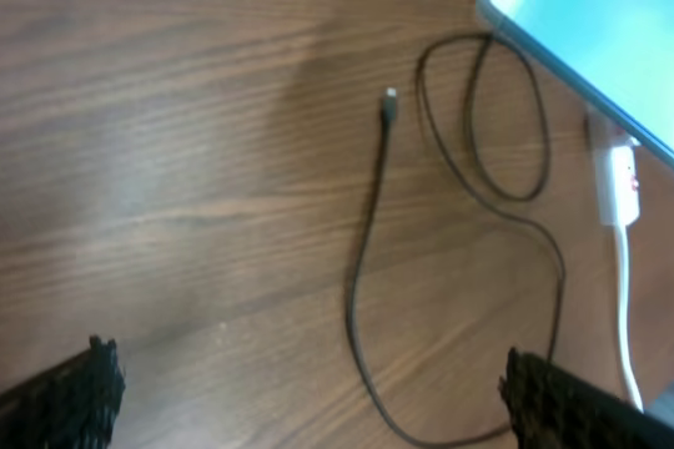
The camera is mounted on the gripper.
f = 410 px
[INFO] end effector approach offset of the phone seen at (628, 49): 10 centimeters.
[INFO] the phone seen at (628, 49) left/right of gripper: Right.
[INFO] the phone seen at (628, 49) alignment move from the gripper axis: 12 centimeters right; 7 centimeters up.
